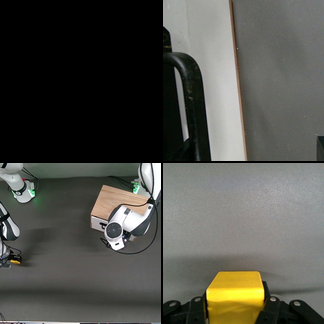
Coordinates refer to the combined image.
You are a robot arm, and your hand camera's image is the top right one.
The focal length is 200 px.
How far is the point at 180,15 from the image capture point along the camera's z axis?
17.9 centimetres

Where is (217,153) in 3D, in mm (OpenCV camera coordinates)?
(-30, 85, 241)

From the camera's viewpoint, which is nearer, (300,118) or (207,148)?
(207,148)

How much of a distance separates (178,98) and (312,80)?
6.52 inches

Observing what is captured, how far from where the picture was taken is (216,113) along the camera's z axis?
0.242 metres

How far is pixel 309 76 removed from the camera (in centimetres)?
25.2

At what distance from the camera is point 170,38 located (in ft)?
0.533

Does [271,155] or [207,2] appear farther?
[271,155]

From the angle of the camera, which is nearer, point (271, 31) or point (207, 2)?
point (207, 2)

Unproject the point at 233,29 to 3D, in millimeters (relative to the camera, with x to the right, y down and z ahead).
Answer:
(-13, -72, 286)

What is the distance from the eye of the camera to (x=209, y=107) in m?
0.230

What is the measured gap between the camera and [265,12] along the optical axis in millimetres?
265

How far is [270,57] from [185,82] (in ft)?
0.551

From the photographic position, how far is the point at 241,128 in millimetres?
296

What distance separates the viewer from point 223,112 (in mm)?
257

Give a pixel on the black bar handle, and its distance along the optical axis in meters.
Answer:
[192,103], 0.124 meters

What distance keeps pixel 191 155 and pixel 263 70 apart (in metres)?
0.167

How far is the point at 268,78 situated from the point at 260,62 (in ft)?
0.081
